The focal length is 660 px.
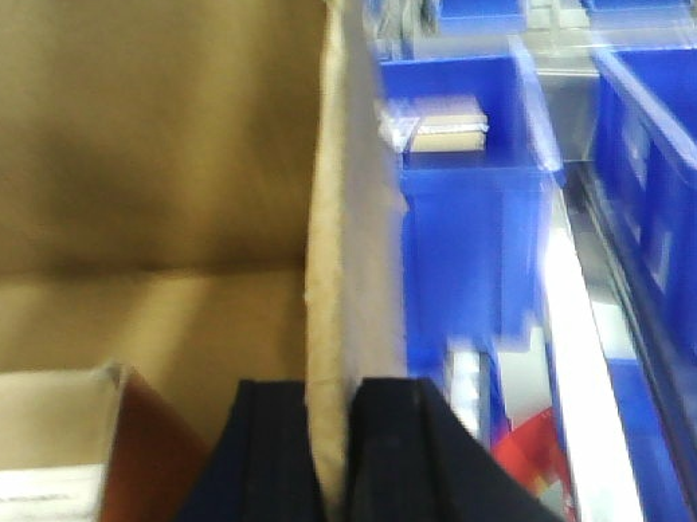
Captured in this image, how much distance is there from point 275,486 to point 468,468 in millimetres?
24

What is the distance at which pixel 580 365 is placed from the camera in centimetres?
56.4

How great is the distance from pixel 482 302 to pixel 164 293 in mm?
364

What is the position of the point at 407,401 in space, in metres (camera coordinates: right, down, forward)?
(0.009, 0.022, 0.104)

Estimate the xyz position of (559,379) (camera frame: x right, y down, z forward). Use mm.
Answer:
(172, 97, 556)

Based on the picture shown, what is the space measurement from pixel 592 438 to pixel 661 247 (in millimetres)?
192

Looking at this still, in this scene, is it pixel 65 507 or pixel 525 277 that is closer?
pixel 65 507

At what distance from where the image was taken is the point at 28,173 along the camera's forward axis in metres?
0.325

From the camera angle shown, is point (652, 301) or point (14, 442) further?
point (652, 301)

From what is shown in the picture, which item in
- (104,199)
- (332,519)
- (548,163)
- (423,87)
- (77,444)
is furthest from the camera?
(423,87)

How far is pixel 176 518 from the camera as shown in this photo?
79 mm

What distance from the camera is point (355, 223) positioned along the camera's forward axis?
13.5 cm

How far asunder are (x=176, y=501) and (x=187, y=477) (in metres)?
0.013

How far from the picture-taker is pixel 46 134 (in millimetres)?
303

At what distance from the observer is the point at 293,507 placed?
82 mm

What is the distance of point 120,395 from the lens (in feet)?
0.673

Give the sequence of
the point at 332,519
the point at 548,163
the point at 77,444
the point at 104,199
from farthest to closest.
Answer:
the point at 548,163 → the point at 104,199 → the point at 77,444 → the point at 332,519

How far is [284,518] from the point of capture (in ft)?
0.261

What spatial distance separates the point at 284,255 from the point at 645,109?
40.2cm

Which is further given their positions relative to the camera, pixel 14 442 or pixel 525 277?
pixel 525 277

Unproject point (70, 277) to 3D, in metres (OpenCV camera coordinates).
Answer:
(-0.162, 0.009, 0.389)

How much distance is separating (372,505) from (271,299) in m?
0.276

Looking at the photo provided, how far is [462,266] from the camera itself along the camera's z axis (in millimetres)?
632
